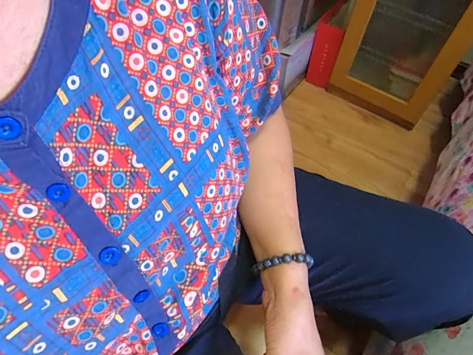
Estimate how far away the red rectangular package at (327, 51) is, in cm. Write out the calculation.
Endpoints: (332, 24), (314, 85)
Physical size ≈ 25.6 cm
Size in pixels = √((332 − 314)² + (85 − 24)²) = 64 px
Focal length ≈ 320 px
Distance = focal length × physical size / size in pixels = 320 × 25.6 / 64 = 128.0 cm
